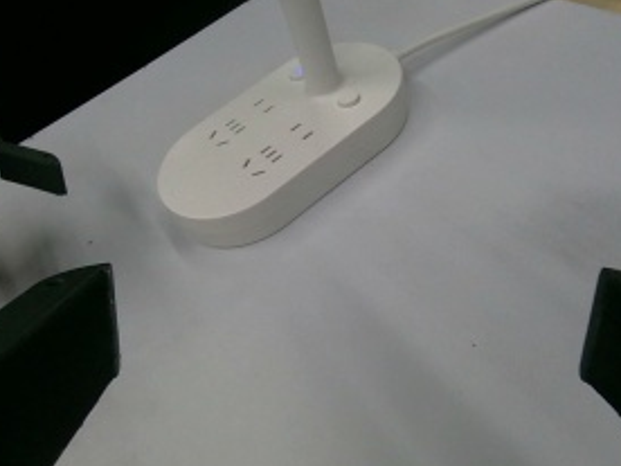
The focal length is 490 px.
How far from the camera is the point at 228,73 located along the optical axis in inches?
17.12

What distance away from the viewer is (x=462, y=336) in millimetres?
230

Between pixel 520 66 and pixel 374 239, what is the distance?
0.17m

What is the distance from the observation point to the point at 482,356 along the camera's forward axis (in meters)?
0.22

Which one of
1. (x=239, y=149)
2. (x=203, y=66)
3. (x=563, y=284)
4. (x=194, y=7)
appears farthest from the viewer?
(x=194, y=7)

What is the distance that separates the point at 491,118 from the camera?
1.023 ft

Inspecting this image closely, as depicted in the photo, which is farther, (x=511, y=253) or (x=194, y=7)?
(x=194, y=7)

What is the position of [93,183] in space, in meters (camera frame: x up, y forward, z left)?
(0.040, 0.388, 0.174)

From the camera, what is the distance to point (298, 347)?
0.25 m

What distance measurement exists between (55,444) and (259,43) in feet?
1.42

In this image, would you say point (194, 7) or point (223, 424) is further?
point (194, 7)

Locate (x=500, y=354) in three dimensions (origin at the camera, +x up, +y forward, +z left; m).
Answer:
(-0.055, 0.220, -0.085)

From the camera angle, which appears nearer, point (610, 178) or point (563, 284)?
point (563, 284)

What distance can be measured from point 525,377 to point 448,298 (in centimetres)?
5.0

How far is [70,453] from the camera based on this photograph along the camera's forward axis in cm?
24.5

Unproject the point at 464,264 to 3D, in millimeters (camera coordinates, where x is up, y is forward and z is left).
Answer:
(-16, 253, -79)

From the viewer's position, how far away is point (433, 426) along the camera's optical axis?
20.9cm

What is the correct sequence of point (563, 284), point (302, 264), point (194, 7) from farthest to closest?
1. point (194, 7)
2. point (302, 264)
3. point (563, 284)

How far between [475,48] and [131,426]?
0.34 meters

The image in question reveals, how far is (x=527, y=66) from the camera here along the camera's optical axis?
33.3 cm

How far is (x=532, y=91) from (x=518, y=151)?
0.06 metres

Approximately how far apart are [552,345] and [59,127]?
17.63 inches

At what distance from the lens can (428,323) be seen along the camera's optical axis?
0.24m
